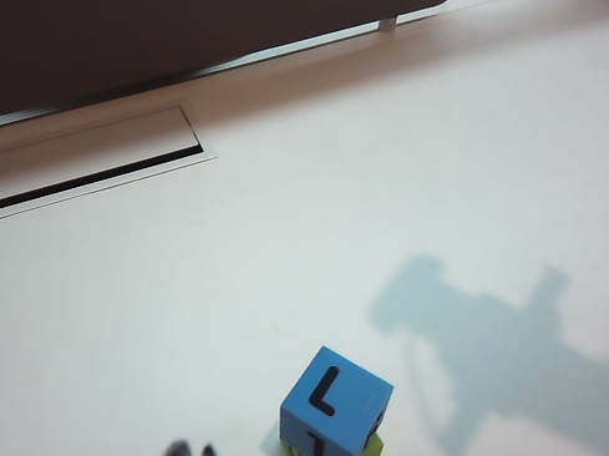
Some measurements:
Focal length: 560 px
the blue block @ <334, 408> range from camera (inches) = 13.2
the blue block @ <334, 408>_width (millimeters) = 52
